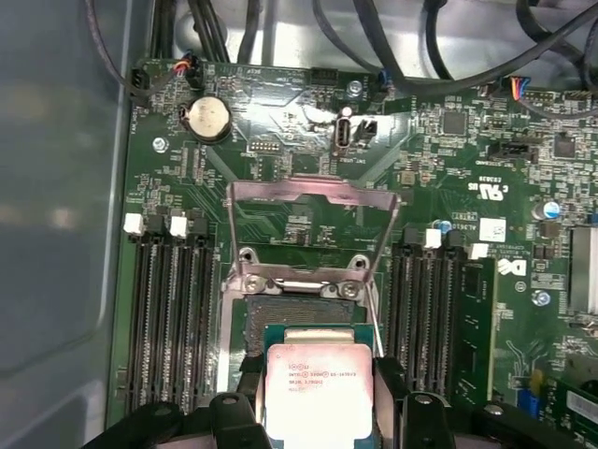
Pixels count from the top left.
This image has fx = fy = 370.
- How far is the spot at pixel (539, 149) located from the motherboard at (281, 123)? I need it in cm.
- 13.4 centimetres
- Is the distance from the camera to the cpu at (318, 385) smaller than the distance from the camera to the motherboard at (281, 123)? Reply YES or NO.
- YES
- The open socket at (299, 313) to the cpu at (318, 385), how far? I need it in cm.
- 4.1 centimetres
